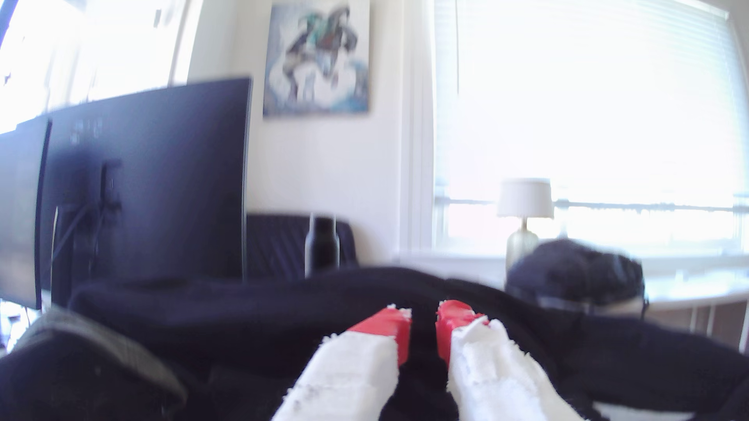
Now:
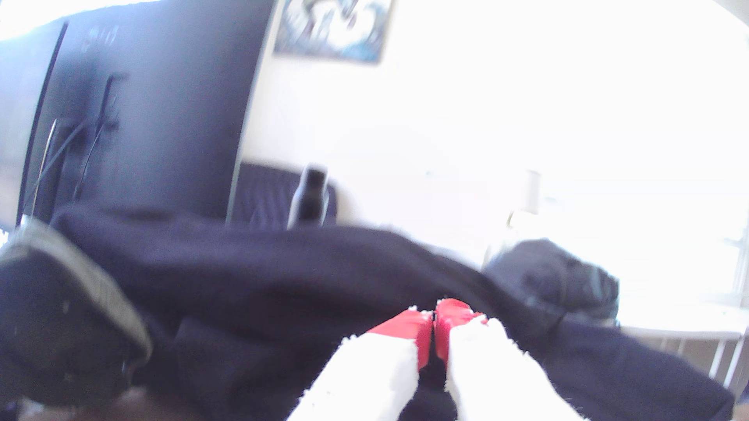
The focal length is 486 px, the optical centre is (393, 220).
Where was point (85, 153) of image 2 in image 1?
[93, 231]
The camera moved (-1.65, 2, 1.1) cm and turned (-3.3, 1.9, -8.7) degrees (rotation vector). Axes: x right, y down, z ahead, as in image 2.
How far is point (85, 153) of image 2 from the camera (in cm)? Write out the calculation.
Match in image 1: (93, 231)
Lens distortion: too large to triangulate
Depth by eye: about 96.2 cm
